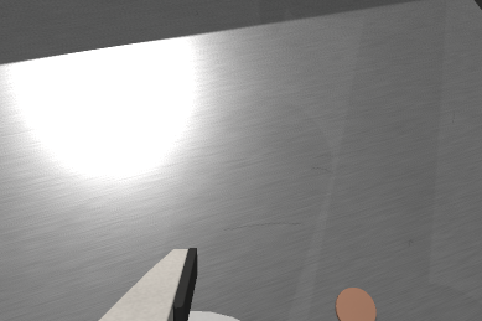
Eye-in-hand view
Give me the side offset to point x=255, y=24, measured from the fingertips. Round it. left: 2 cm
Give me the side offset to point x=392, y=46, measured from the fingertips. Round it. right: 7 cm
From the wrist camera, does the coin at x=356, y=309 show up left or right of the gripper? right
